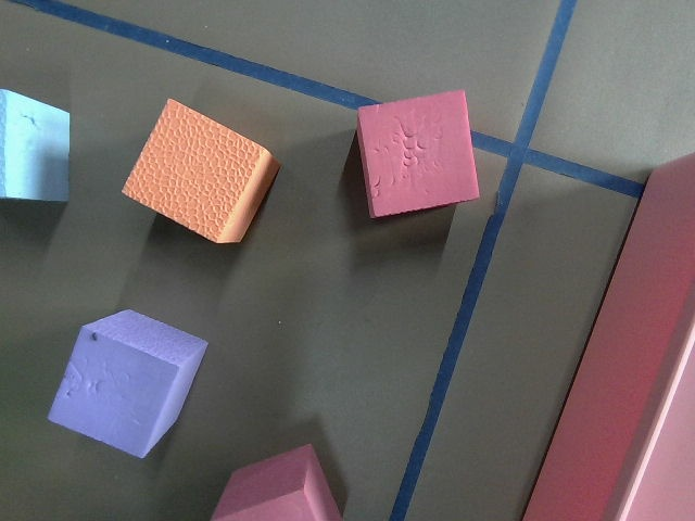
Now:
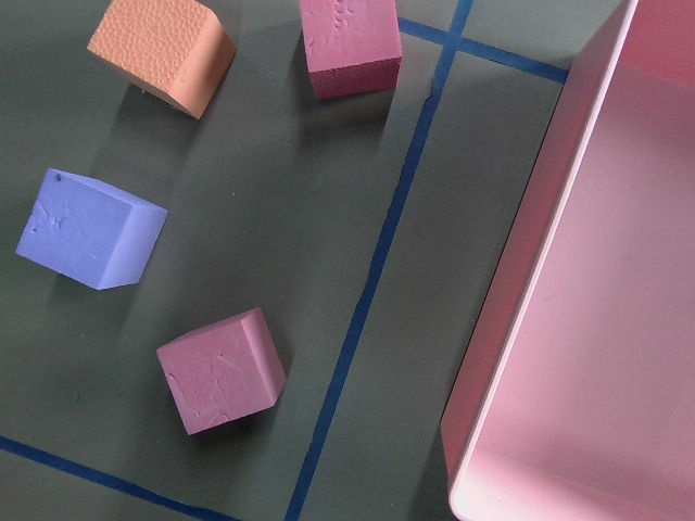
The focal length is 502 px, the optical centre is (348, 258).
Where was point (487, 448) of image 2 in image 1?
out of view
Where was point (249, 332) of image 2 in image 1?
[310, 497]
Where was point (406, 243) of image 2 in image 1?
[469, 372]
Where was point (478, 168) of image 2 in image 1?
[546, 291]
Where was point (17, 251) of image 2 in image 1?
[49, 417]
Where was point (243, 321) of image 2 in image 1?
[305, 487]
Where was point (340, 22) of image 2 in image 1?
[409, 159]
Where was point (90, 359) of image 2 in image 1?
[127, 502]
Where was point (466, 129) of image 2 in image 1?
[533, 249]
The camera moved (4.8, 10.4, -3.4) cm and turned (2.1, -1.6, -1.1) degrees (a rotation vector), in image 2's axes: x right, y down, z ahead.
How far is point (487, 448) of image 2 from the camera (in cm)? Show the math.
Same point in image 1: out of view, so can't triangulate
Estimated depth ≈ 37.4 cm
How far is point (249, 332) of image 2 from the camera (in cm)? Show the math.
Same point in image 1: (310, 497)
Lens distortion: small
Without the rotation = (310, 497) rotated by (-2.1, 1.6, 1.1) degrees = (319, 519)
Shift in y = 519 − 332 = 187 px
Pixels from centre = 519 − 258 = 261 px
Depth = (focal length × move down − pixels from centre × move ahead) ÷ shift = (502 × 10.4 − 261 × (-3.4)) ÷ 187 = (5220.8 − (-887.4)) ÷ 187 = 6108.2 ÷ 187 = 32.7 cm
